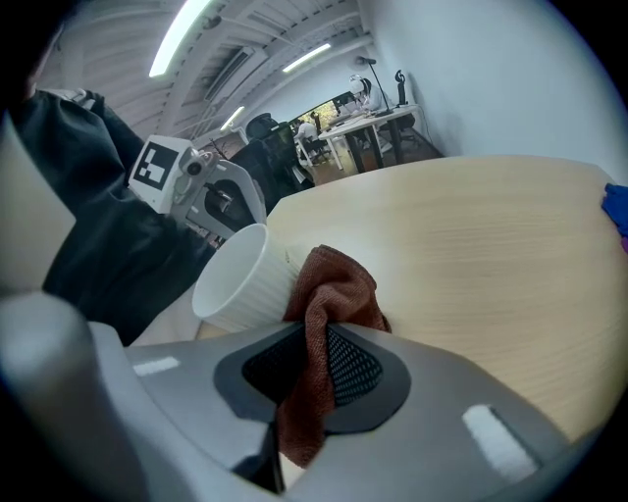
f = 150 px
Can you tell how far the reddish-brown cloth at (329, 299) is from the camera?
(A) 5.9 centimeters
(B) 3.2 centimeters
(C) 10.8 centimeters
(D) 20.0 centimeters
(C)
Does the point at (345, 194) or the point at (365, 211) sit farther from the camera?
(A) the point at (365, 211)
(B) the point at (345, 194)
(B)
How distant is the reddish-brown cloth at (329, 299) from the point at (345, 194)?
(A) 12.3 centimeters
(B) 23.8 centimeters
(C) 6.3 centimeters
(B)
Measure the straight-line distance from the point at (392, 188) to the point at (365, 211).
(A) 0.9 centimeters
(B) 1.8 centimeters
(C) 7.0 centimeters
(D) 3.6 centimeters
(C)
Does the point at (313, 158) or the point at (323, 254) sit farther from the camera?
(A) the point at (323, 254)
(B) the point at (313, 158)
(B)
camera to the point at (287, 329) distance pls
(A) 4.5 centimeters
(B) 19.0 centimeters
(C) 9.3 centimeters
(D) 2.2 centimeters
(C)
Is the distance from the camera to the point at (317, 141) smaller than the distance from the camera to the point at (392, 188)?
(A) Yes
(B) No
(B)
